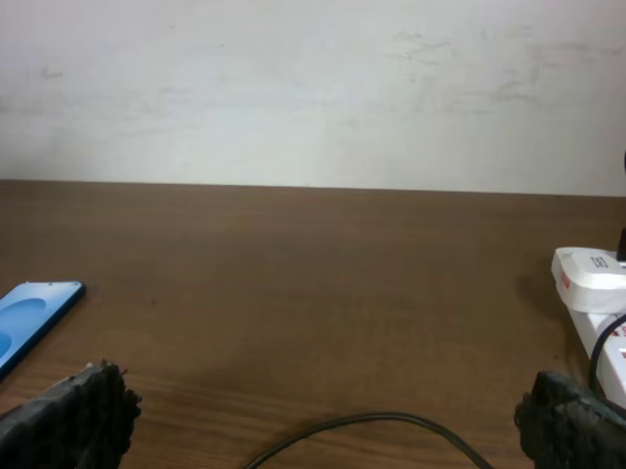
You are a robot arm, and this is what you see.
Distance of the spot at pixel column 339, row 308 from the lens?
39 centimetres

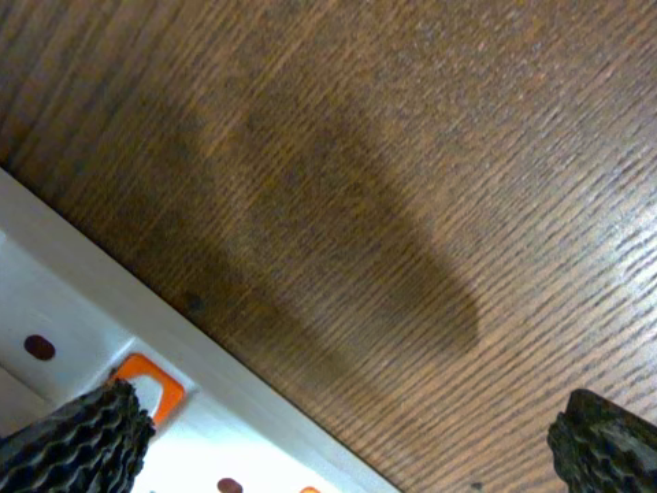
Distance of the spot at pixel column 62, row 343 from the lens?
11 centimetres

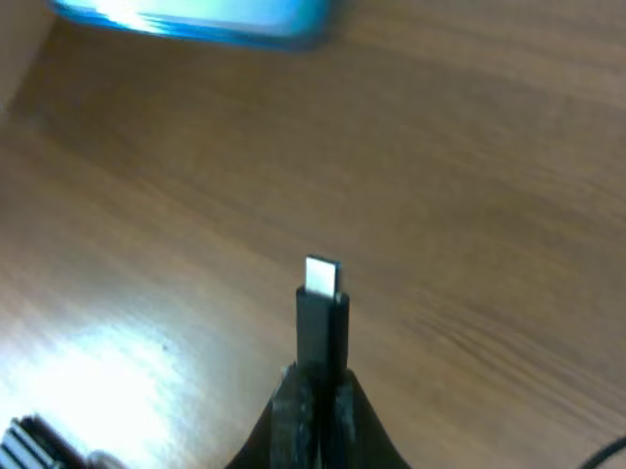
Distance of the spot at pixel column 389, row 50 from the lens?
48 centimetres

